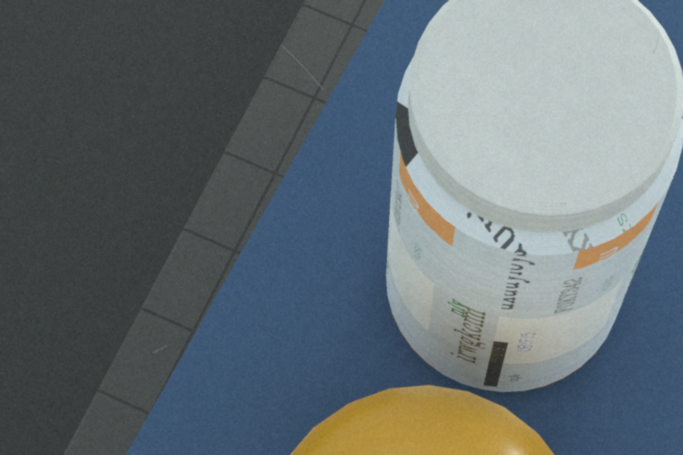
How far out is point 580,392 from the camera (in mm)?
558

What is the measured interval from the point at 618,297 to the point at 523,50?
0.096 metres

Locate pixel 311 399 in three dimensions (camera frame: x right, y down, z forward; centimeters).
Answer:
(-0.8, 4.9, 55.7)

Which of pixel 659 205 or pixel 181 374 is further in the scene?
pixel 181 374

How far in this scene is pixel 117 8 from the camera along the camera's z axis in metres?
1.677

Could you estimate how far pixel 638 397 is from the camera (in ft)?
1.828

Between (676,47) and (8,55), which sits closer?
(676,47)

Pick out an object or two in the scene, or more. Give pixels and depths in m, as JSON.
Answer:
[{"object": "jar", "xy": [527, 182], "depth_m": 0.433}]

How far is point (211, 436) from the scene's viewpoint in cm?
55.3

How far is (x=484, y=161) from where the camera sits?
0.435 m

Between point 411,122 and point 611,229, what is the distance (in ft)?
0.170

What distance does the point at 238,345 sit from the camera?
0.563 metres

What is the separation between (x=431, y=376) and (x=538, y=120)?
0.139m

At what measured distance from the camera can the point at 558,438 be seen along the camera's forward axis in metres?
0.553

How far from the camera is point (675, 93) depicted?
441 millimetres

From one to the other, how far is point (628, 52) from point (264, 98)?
529 millimetres

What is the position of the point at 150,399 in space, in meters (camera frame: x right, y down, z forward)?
(-0.088, 0.080, 0.907)

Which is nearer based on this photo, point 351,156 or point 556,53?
point 556,53
